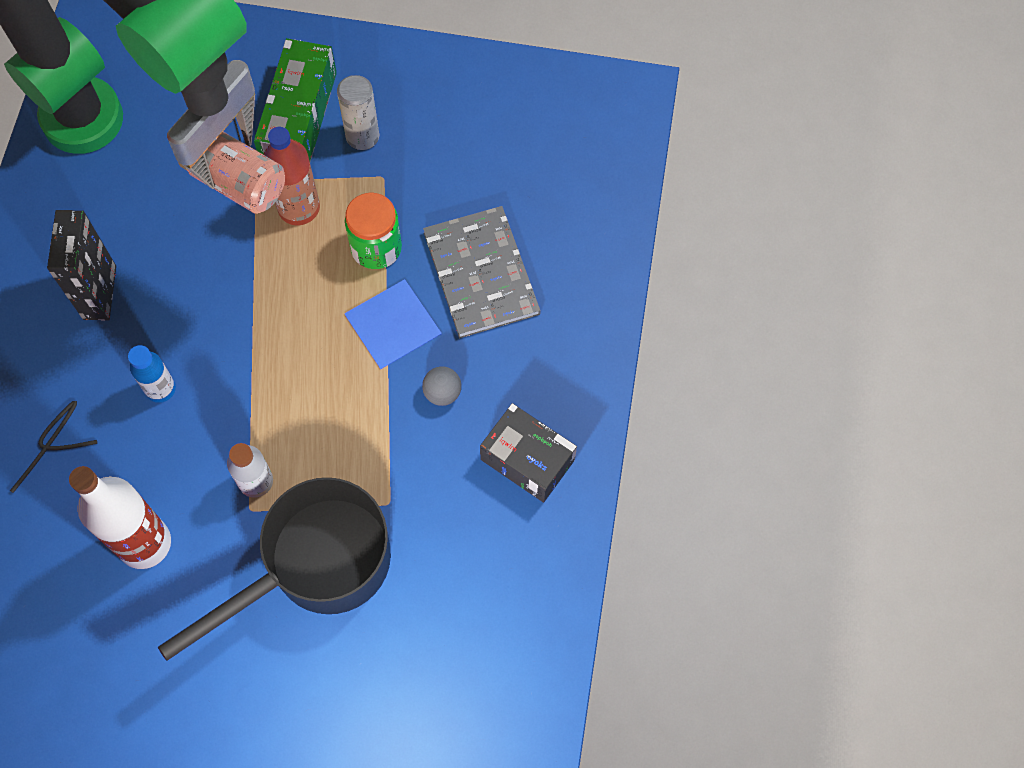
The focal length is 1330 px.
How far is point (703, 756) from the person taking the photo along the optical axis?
253.1 cm

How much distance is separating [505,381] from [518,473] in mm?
170

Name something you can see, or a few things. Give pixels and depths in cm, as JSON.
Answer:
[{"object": "tile", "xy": [392, 324], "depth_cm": 198.8}, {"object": "box", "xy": [298, 94], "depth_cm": 205.0}]

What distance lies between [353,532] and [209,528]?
0.203 metres

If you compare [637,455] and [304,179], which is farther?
[637,455]

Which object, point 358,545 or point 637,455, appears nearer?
point 358,545

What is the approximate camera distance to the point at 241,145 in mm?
1727

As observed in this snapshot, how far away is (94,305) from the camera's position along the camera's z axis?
1.939m

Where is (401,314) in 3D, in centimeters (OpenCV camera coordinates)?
(-16.5, -10.4, 199.4)

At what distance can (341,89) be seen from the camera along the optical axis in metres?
1.984

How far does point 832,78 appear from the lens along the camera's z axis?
10.140ft

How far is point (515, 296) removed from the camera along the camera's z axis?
6.539 feet

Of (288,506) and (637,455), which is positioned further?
(637,455)

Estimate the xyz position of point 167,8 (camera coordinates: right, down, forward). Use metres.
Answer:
(-0.371, -0.404, 1.434)

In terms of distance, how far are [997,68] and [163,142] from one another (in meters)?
1.991

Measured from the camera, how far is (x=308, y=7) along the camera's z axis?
3146mm

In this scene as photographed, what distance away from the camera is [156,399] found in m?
1.929

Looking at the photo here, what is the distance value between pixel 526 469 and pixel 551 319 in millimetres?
268
